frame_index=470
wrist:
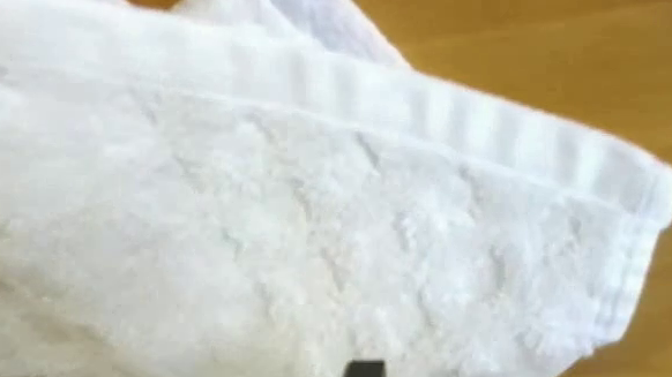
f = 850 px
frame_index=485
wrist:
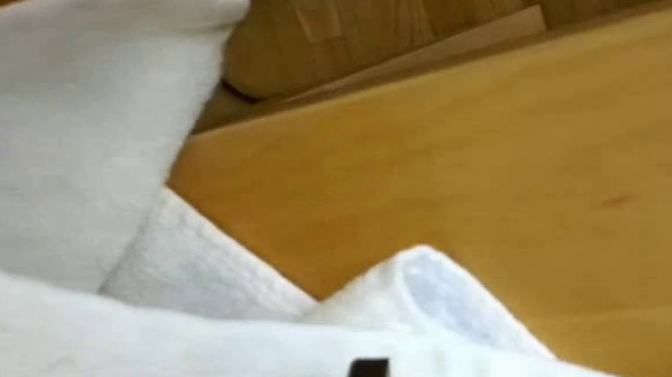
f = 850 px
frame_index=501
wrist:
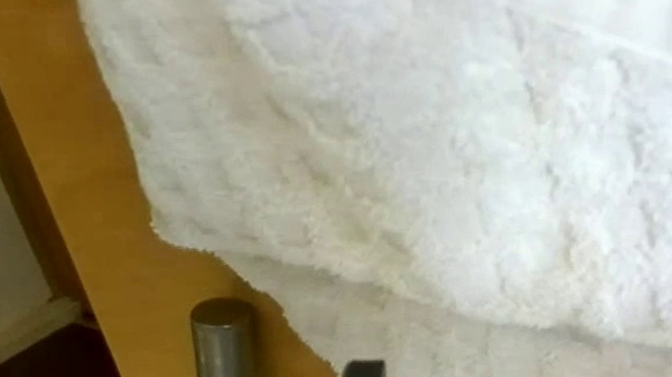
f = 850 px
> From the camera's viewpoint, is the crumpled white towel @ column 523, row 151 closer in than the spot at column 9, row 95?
yes
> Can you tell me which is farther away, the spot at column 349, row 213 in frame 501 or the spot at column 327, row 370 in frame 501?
the spot at column 327, row 370 in frame 501
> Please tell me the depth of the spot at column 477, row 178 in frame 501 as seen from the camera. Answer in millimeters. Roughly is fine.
roughly 176 mm
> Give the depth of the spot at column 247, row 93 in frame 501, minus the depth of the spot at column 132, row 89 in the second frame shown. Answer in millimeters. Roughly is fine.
-31 mm
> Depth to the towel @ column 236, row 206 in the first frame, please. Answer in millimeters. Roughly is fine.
roughly 183 mm
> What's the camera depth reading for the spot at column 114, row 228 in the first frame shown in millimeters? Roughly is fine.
roughly 179 mm
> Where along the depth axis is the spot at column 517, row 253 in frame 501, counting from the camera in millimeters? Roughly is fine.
roughly 185 mm
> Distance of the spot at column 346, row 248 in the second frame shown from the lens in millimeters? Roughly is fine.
roughly 217 mm
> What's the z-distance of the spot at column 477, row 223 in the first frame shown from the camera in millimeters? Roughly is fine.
roughly 172 mm
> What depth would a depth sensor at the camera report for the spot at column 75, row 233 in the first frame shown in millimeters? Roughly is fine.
roughly 178 mm
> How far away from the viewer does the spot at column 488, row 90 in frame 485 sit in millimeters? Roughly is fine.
roughly 185 mm
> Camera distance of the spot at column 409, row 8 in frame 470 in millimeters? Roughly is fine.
roughly 183 mm
